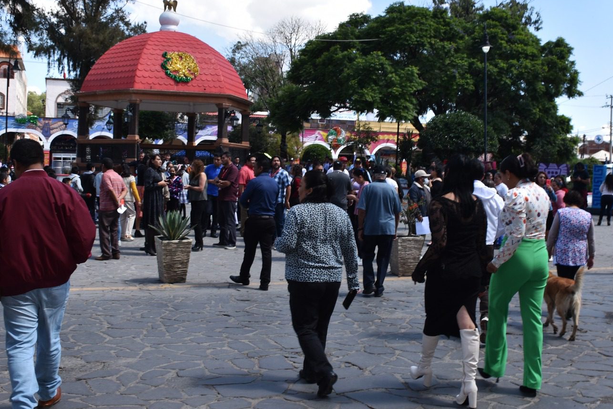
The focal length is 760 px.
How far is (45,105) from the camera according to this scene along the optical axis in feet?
261

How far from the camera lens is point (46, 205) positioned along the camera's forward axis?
4651mm

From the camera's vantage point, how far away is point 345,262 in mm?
5719

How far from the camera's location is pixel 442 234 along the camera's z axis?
516 centimetres

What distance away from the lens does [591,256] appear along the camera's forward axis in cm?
763

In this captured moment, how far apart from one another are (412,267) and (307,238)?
6.45 m

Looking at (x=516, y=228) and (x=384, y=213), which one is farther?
(x=384, y=213)

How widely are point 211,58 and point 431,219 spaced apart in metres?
21.4

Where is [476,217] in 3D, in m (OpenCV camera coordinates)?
(1.20, 0.09, 5.28)

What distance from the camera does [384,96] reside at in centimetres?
3512

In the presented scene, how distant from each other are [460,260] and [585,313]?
432cm

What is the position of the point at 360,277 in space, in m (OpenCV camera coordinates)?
(0.82, 1.11, 11.43)

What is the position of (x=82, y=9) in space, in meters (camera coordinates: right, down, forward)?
(-10.27, -8.95, 34.94)

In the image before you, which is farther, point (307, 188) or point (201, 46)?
point (201, 46)

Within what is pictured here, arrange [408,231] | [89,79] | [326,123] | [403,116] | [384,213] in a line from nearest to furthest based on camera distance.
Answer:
[384,213]
[408,231]
[89,79]
[403,116]
[326,123]

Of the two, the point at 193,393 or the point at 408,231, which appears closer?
the point at 193,393

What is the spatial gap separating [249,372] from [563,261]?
364cm

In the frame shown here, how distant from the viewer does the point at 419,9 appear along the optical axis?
38518mm

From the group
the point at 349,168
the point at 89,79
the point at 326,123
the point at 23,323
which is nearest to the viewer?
the point at 23,323

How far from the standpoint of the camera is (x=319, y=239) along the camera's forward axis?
5545 millimetres

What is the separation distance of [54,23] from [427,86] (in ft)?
58.6

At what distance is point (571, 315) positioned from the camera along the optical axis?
24.1 feet

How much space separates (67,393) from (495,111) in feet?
120
